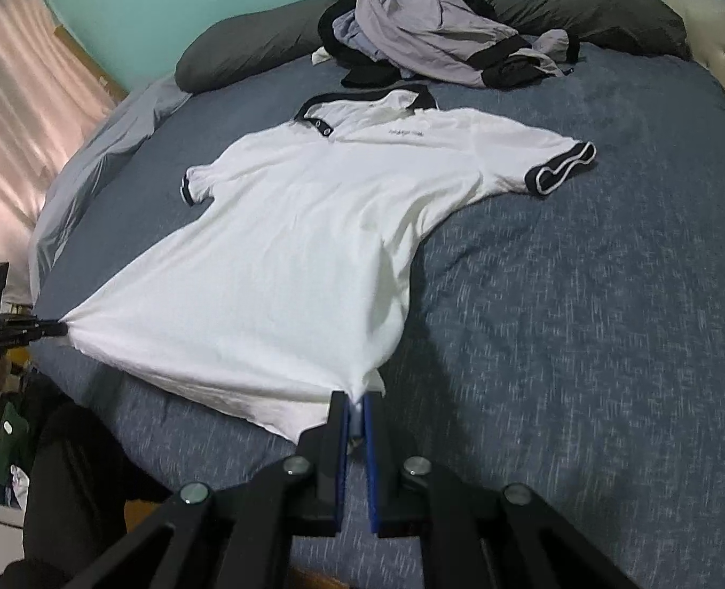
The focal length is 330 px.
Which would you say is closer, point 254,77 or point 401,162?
point 401,162

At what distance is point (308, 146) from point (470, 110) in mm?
270

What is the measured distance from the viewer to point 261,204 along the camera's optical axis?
45.6 cm

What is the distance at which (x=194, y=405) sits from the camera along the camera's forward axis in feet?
1.07

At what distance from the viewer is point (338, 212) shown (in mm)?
384

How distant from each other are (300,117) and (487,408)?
59.5 centimetres

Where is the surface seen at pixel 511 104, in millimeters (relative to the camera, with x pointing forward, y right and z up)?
(465, 263, 340)

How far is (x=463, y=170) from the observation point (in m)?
0.38

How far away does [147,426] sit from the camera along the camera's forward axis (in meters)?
0.32

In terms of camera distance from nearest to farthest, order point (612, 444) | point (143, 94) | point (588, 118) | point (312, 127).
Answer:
point (612, 444), point (588, 118), point (312, 127), point (143, 94)

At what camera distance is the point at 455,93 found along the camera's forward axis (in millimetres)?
524

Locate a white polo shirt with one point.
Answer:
(303, 252)

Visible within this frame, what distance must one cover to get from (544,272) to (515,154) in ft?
0.59

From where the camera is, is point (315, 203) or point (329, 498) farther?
point (315, 203)

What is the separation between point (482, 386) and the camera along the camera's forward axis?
257 millimetres

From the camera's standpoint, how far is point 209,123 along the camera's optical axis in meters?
0.82

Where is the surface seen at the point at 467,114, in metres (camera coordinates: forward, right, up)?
(0.421, 0.157, 0.271)

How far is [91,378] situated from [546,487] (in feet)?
2.14
